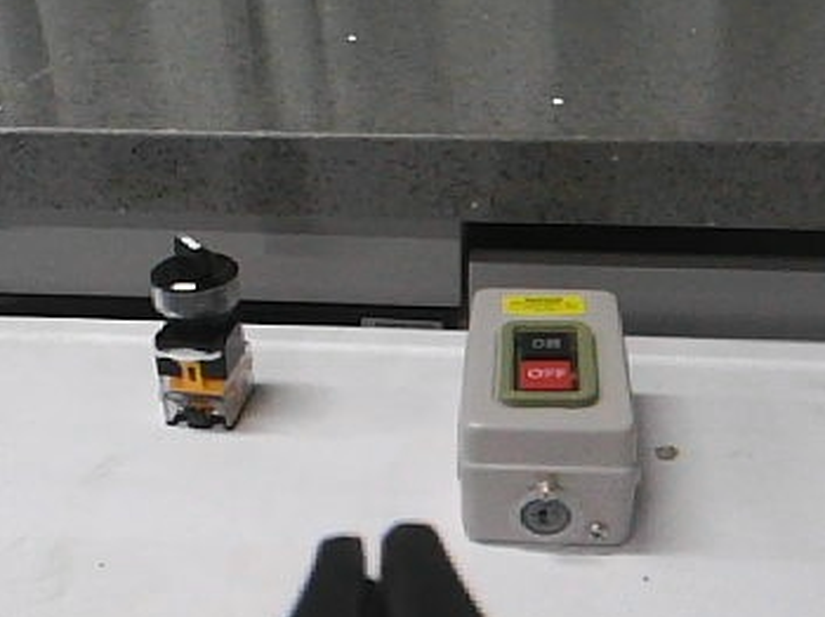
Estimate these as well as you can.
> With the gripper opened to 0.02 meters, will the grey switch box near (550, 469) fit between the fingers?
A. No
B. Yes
A
